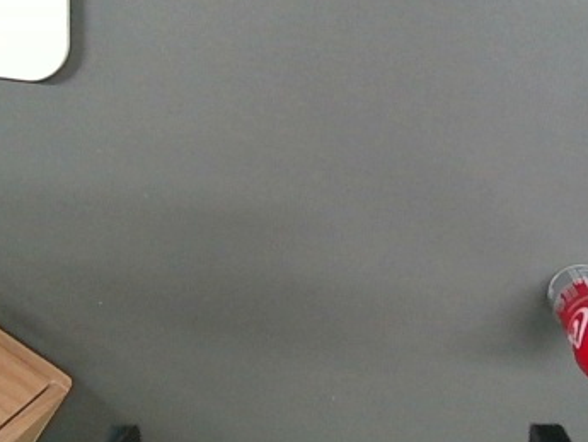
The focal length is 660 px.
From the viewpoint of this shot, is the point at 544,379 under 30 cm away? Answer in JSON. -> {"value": false}
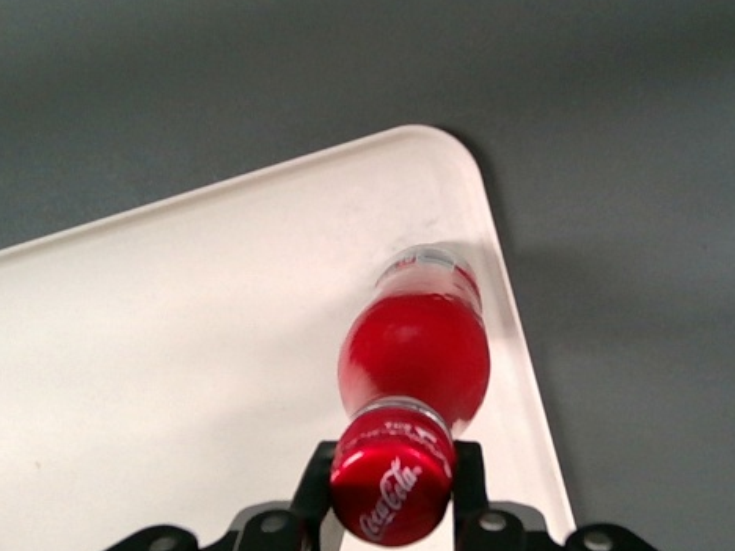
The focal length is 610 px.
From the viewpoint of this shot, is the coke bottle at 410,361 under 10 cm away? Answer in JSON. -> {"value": false}
